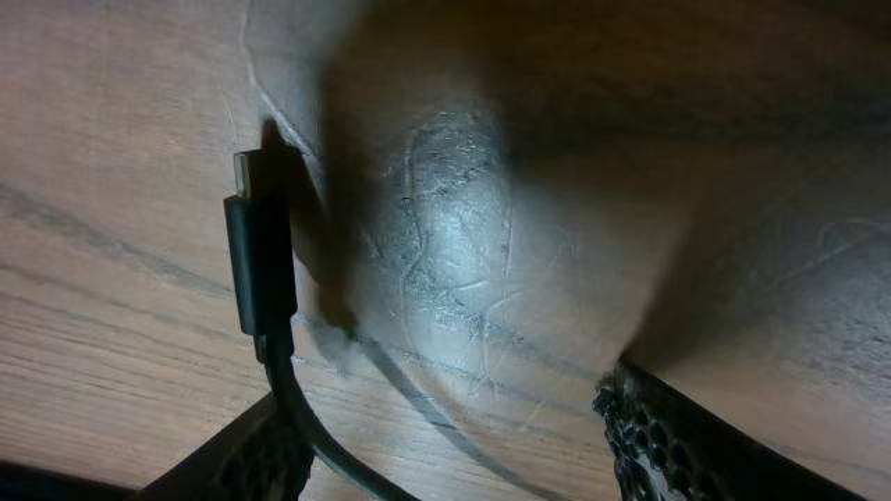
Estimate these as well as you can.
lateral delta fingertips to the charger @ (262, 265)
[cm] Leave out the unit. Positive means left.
2.8

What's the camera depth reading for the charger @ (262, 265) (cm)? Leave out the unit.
7.1

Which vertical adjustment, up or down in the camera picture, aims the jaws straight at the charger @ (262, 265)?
up

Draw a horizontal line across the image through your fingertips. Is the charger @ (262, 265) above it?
yes

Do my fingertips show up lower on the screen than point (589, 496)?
no

